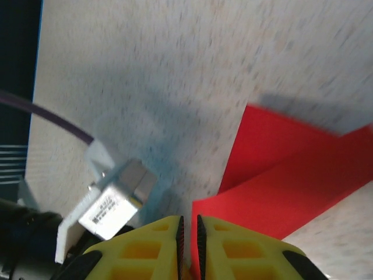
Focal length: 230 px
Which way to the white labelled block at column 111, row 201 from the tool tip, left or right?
Left.
